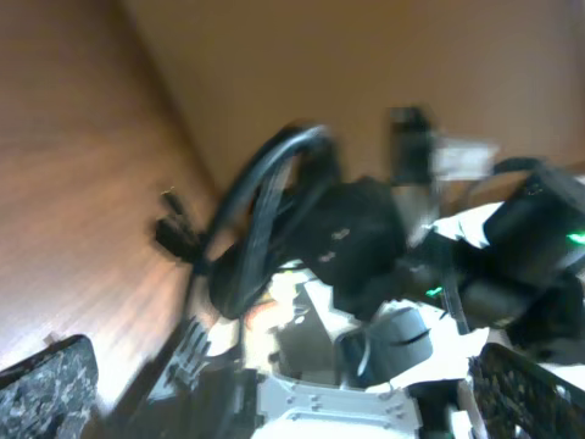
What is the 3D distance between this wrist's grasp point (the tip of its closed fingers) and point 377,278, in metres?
0.175

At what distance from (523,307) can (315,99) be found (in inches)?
25.67

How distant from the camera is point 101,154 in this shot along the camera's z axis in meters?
0.601

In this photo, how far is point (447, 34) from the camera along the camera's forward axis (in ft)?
2.452

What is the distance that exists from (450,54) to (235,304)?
0.705m

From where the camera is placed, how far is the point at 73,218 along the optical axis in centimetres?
50.9

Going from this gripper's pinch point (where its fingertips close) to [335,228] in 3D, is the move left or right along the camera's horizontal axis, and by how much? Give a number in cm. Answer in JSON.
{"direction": "right", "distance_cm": 2.9}

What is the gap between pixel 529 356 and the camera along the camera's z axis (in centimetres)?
29.4

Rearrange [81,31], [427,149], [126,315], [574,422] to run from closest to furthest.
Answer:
[574,422] < [427,149] < [126,315] < [81,31]

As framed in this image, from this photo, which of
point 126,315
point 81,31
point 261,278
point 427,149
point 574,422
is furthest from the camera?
point 81,31

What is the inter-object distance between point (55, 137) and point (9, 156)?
0.086 m

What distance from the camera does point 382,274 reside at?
0.260 m

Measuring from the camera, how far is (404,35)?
764mm

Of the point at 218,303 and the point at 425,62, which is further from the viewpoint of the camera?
the point at 425,62

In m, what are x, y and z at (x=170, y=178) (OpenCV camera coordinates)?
(-0.236, -0.079, 0.762)

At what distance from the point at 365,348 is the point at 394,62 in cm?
219.3

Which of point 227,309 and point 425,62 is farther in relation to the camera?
point 425,62

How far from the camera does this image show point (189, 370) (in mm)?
571

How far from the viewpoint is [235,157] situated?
36.04 inches

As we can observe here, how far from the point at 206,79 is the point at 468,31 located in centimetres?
53.6

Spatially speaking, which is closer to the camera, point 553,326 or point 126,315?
point 553,326

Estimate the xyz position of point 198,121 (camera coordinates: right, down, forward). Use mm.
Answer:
(-214, -223, 899)

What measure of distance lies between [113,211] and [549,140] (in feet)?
2.667

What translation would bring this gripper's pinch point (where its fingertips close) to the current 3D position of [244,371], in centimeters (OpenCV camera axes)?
(-5.4, 13.9, 35.5)

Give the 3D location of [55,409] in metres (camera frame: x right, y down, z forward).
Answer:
(-0.048, 0.038, 0.079)

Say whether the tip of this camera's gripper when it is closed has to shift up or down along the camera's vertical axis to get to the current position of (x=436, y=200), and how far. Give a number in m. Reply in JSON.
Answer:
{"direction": "up", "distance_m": 0.046}

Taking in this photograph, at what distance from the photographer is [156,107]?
0.804 m
